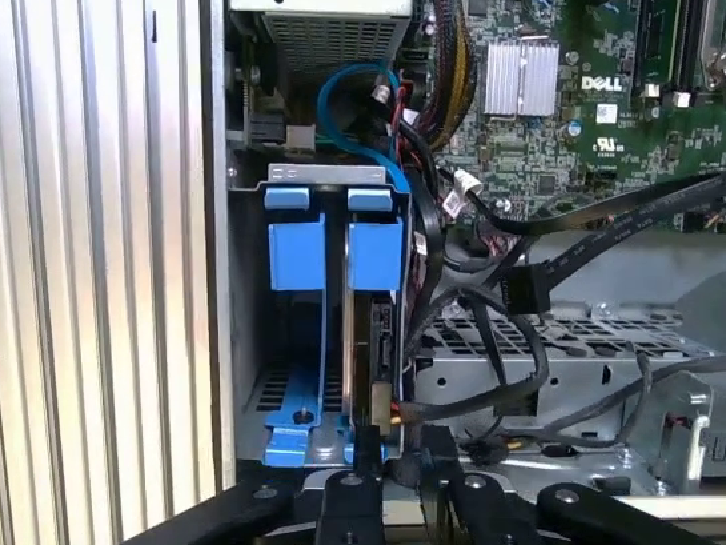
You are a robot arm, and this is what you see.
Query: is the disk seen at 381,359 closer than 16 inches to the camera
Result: yep
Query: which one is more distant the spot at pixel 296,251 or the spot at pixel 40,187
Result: spot at pixel 40,187
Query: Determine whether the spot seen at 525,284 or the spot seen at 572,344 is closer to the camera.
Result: spot seen at 525,284
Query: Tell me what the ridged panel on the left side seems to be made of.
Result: The ridged panel seems to be made of metal.
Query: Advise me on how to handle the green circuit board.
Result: Hold it by its edges and ground yourself first to avoid static damage.
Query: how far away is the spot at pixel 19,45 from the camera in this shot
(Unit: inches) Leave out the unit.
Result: 12.8
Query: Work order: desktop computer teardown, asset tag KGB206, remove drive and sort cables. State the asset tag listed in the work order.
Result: KGB206
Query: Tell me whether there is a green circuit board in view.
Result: Yes, there is.
